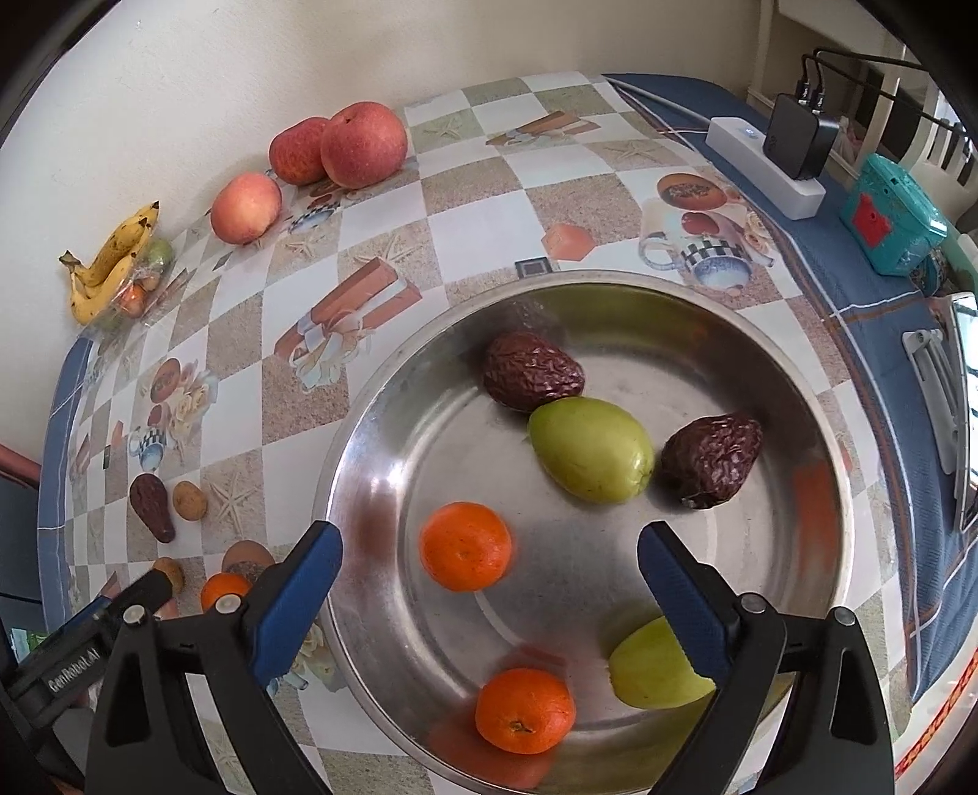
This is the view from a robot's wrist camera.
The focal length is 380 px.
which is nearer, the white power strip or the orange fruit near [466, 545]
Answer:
The orange fruit.
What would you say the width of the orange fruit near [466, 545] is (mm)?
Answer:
Around 36 mm.
